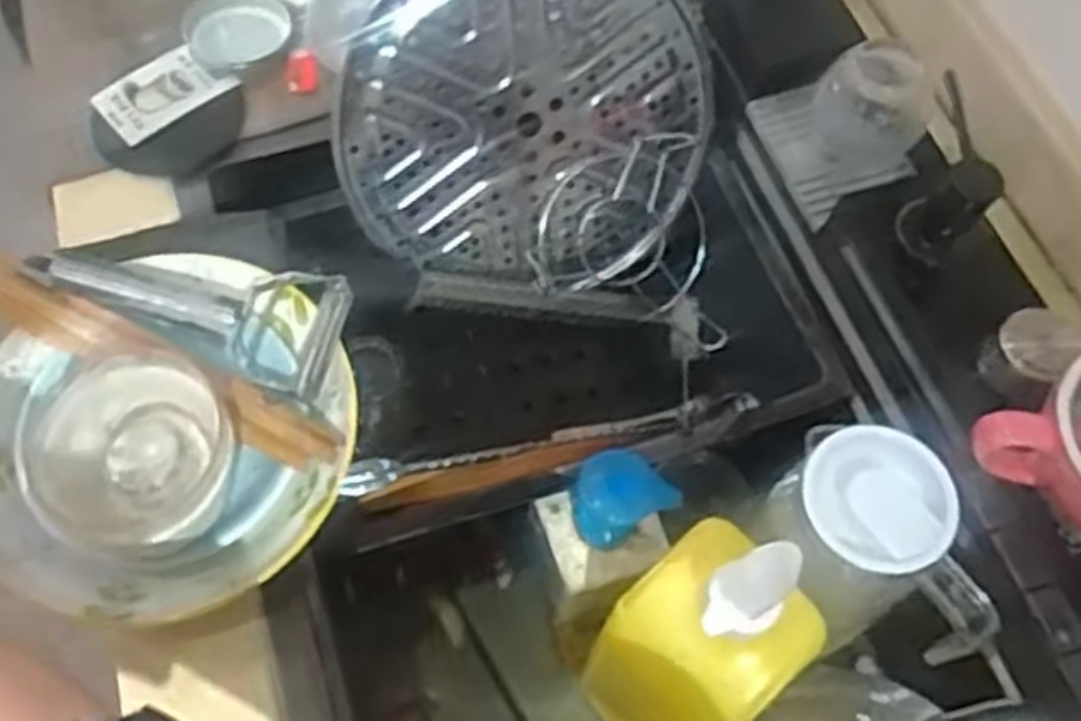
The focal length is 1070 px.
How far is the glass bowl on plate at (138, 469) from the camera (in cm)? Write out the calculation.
Edges: (14, 454), (238, 454)
Real size ≈ 10.4 cm
Size in the image = 238 - 14 = 224 px
Depth = focal length × real size / size in the image = 1070 × 10.4 / 224 = 49.7 cm
